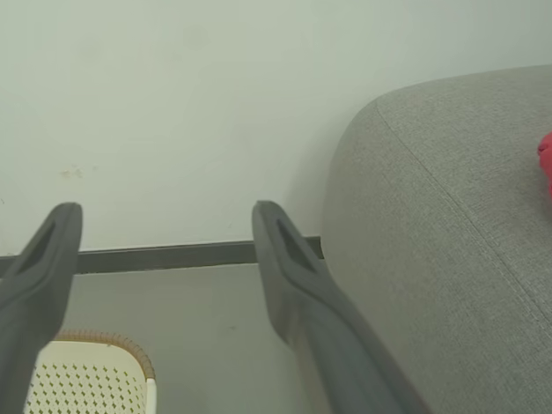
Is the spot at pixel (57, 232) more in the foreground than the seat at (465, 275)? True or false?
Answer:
true
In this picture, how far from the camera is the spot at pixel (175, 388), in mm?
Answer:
574 mm
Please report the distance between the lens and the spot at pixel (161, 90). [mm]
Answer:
566 mm
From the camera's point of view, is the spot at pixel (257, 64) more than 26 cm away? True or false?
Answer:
true
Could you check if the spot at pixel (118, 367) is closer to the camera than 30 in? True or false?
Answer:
true
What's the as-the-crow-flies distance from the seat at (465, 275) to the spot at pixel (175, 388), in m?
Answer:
0.415 m
